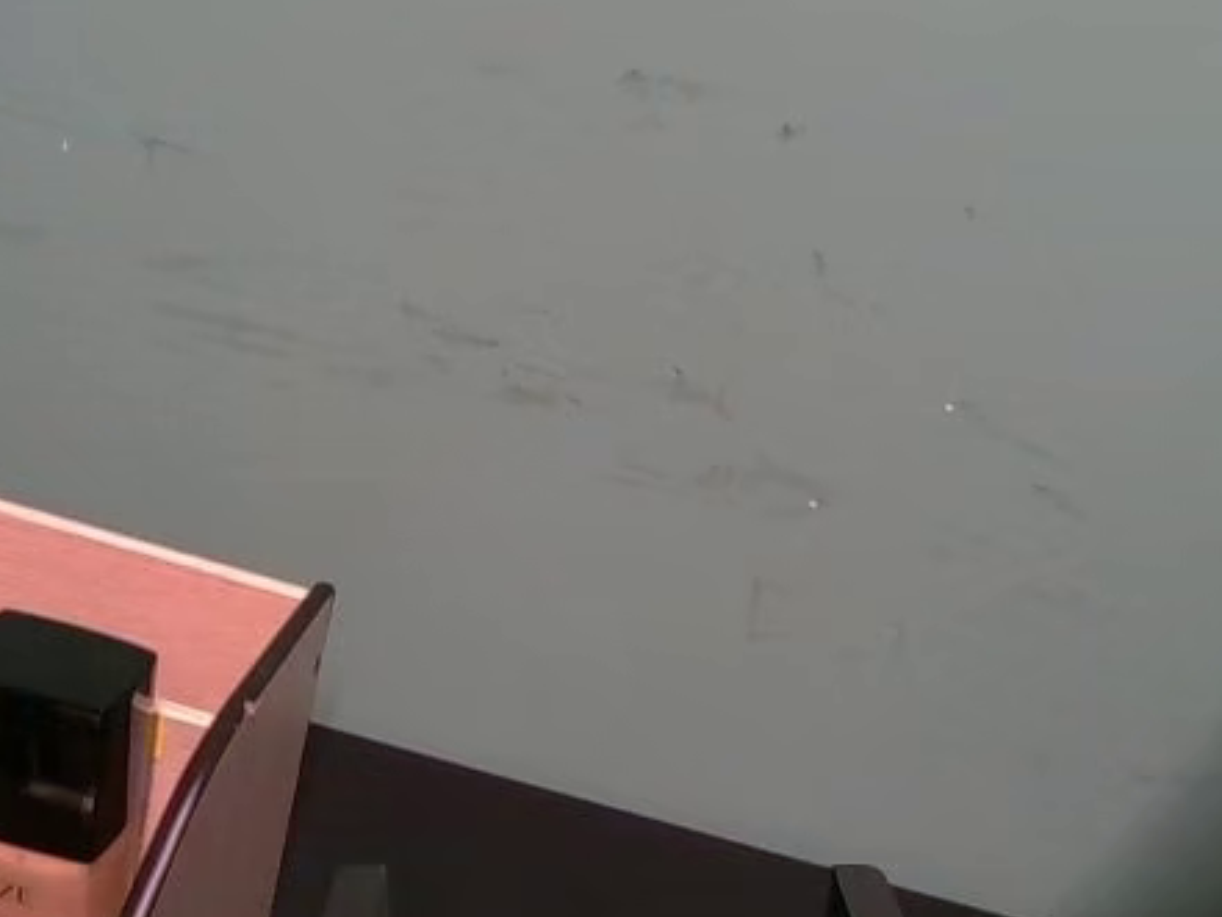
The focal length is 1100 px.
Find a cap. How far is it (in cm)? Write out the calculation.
Location: (31, 707)
Edge pixels: (14, 843), (54, 622)
Size in the image = √((54 - 14)² + (843 - 622)²) = 225 px
True size ≈ 4.7 cm
Depth = focal length × true size / size in the image = 1100 × 4.7 / 225 = 23.0 cm
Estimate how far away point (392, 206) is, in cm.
40.6
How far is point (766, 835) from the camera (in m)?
0.494
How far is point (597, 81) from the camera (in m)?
0.383
